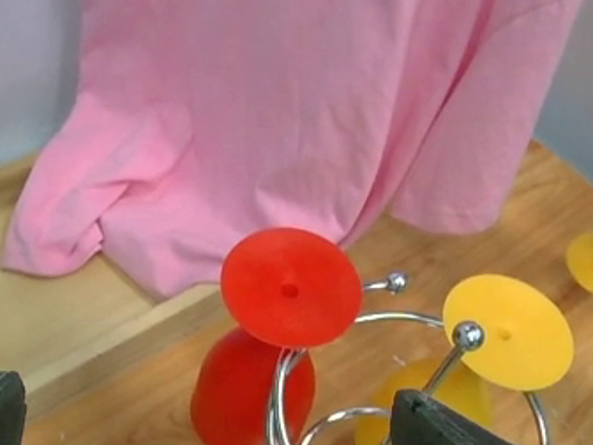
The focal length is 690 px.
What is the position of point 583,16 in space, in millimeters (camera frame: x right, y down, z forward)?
(331, -237, 888)

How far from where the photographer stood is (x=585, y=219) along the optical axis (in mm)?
840

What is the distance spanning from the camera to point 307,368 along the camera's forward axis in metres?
0.433

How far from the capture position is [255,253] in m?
0.375

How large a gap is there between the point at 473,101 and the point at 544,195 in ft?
1.253

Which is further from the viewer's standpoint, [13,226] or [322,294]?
[13,226]

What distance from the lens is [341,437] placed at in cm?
59.8

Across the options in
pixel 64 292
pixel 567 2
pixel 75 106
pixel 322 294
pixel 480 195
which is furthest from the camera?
pixel 75 106

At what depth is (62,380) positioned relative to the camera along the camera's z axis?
0.532 metres

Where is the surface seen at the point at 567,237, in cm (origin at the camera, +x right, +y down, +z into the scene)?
(30.0, 2.0, 81.6)

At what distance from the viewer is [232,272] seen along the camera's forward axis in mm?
364

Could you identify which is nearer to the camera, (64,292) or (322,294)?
(322,294)

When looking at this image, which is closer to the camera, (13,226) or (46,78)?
(13,226)

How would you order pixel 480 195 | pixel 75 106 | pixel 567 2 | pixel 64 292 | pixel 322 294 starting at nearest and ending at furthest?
pixel 322 294
pixel 567 2
pixel 480 195
pixel 64 292
pixel 75 106

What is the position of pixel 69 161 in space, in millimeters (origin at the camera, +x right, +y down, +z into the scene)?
(-227, -61, 681)

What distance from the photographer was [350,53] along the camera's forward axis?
1.728ft

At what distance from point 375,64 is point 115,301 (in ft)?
1.025

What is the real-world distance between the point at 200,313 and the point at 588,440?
1.225 ft

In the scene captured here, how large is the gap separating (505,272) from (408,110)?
28.6 centimetres

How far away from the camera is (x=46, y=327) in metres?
0.601

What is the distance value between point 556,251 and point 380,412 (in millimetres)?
418

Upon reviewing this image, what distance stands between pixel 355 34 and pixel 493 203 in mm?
161

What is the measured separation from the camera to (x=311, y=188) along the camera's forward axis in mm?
597
